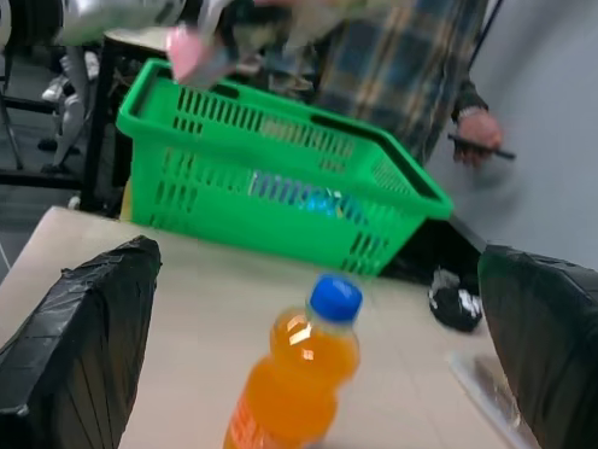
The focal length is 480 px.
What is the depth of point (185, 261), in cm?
51.5
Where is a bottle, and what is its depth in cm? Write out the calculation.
Location: (283, 413)
Endpoints: (255, 366), (337, 406)
Size in pixels = √((337 - 255)² + (406 - 366)²) = 91 px
True size ≈ 5.7 cm
Depth = focal length · true size / size in pixels = 480 · 5.7 / 91 = 30.1 cm
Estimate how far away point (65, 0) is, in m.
0.324
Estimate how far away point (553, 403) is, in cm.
7.5
